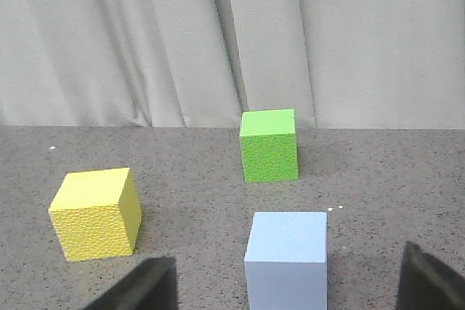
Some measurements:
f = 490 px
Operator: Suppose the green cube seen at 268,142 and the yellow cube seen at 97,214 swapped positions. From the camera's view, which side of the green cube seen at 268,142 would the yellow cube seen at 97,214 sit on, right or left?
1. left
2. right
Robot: 2
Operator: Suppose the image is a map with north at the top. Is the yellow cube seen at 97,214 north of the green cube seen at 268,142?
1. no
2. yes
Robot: 1
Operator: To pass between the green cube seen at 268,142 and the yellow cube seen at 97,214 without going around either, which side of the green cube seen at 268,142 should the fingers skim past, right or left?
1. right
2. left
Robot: 2
